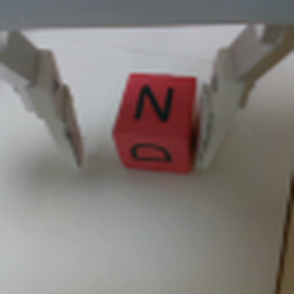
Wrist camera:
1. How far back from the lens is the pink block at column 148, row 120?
0.160 meters
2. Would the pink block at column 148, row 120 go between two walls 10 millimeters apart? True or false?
False
